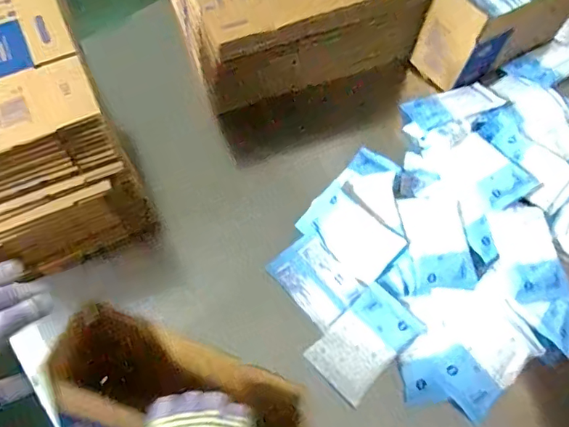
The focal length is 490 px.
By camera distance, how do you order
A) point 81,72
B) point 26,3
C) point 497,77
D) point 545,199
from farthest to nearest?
1. point 497,77
2. point 545,199
3. point 26,3
4. point 81,72

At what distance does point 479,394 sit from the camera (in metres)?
0.61

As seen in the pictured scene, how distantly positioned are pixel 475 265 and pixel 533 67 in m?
0.41

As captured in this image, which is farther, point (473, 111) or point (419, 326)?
point (473, 111)

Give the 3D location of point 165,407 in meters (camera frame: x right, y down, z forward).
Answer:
(-0.102, 0.165, 0.420)

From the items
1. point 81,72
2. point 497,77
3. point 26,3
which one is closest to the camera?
point 81,72

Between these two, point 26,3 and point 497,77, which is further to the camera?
point 497,77

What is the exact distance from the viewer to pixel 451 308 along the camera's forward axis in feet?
2.11

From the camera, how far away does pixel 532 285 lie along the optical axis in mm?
659

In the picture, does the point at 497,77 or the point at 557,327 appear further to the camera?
the point at 497,77

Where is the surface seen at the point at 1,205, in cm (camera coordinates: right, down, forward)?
(-32.5, -0.9, 56.7)

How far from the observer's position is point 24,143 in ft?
1.69

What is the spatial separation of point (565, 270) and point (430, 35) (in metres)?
0.42

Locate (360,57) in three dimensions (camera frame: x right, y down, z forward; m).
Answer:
(0.134, -0.274, 0.869)

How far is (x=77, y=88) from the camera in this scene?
54.1cm

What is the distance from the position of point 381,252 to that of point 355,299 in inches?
2.88

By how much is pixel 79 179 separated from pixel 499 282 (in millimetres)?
553

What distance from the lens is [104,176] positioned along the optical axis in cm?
58.9

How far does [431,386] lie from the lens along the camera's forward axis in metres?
0.61

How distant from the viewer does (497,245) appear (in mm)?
687

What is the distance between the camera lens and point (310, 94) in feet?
2.99

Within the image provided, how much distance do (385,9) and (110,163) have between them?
1.611 ft

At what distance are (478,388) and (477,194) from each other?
0.27 metres
